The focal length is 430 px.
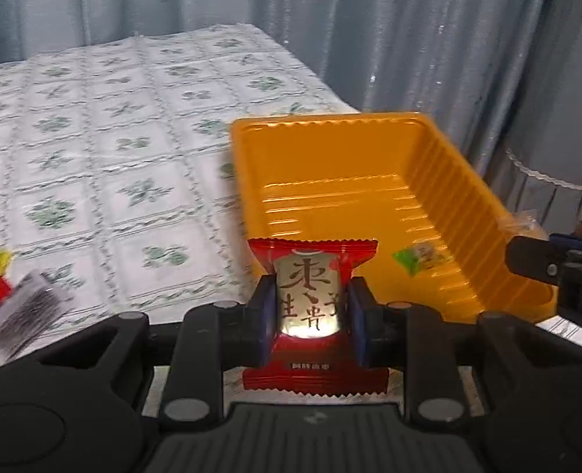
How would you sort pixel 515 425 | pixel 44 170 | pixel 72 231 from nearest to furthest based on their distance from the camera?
pixel 515 425
pixel 72 231
pixel 44 170

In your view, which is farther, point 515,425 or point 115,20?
point 115,20

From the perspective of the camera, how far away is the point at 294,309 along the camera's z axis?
0.141 meters

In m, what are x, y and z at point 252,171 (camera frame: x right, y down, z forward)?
(-0.035, -0.057, 0.379)

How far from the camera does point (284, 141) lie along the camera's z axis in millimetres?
418

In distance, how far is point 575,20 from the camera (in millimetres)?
864

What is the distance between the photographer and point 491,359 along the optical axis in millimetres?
81

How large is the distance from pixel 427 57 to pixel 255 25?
0.607 meters

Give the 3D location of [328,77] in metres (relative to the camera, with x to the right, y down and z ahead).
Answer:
(0.093, -0.403, 1.047)

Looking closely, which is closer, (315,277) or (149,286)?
(315,277)

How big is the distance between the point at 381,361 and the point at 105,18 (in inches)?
32.07

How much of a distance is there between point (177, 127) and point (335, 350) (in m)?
0.424

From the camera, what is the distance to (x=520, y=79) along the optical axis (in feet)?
3.854

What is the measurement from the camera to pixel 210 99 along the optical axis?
0.552 meters

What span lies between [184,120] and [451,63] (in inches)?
38.77

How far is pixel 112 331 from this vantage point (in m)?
0.093

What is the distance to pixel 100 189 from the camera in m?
0.411
